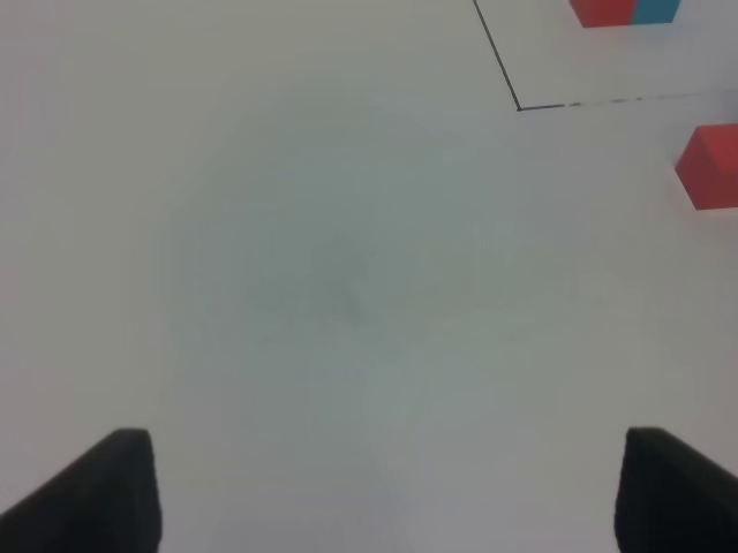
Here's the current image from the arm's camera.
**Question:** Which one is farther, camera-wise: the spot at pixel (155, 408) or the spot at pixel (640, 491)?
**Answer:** The spot at pixel (155, 408) is the farther one.

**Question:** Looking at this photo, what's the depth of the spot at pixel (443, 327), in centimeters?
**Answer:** I'd say 40.1 centimeters.

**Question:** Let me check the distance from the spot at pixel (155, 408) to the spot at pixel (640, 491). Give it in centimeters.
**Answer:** I'd say 30.4 centimeters.

